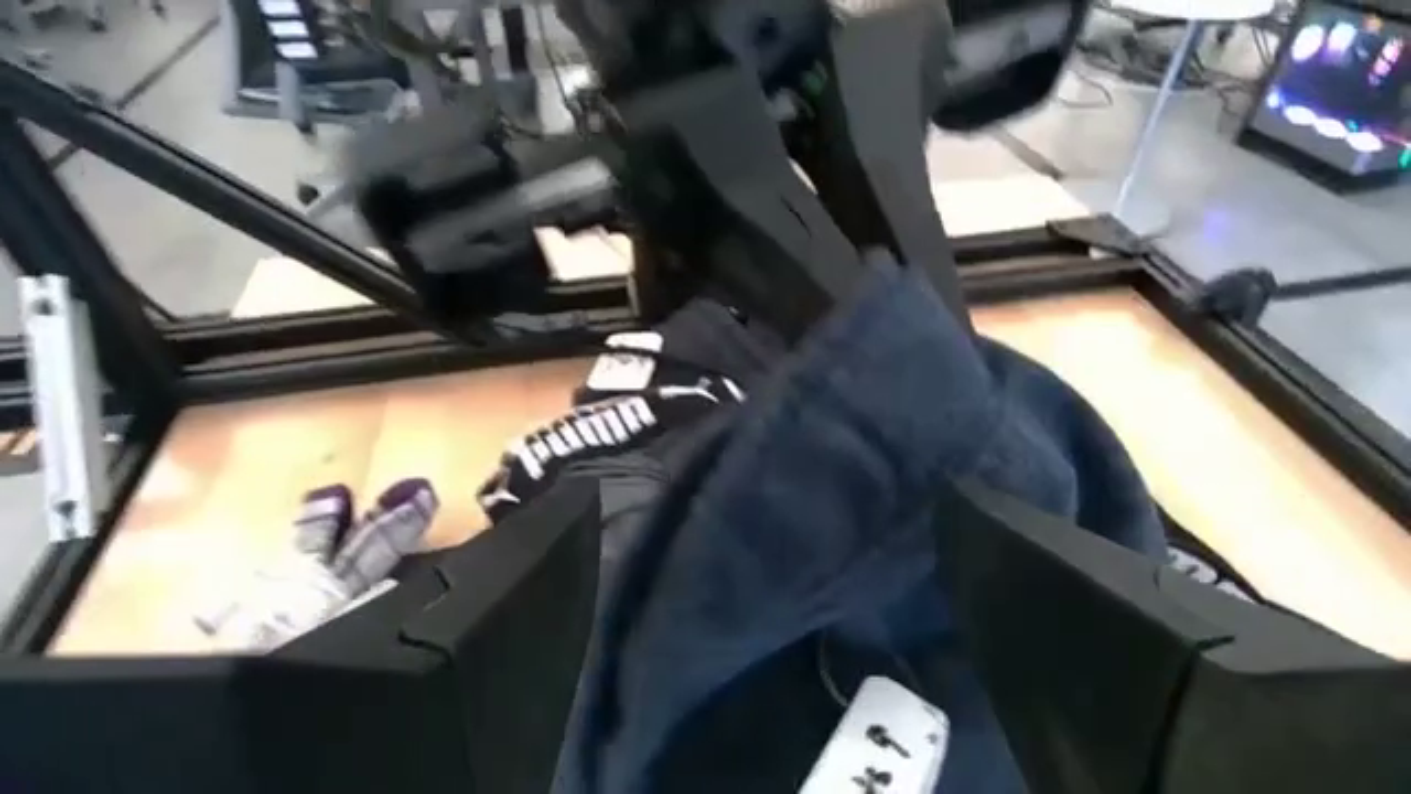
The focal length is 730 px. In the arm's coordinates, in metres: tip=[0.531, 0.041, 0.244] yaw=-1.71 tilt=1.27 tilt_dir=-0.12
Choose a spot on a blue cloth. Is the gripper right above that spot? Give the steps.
Blue cloth: pixel (781, 554)
Spot straight below the gripper: (773, 623)
Error right in the image ≈ 0.002 m
Error up in the image ≈ 0.007 m
Image right, in the arm's axes = (cos(yaw), sin(yaw)) = (cos(-1.71), sin(-1.71)) = (-0.139, -0.990)
Image up, in the arm's axes = (-sin(yaw), cos(yaw)) = (0.990, -0.139)
Move = error right × image right + error up × image up = 0.002 × (-0.139, -0.990) + 0.007 × (0.990, -0.139) = (0.007, -0.003) m
Goal = tip + move = (0.531, 0.041) + (0.007, -0.003) = (0.538, 0.038) m
Length of the move = √(0.007² + (-0.003)²) = 0.008 m
Lined up (within 0.02 m)? 0.008 < 0.02, so yes
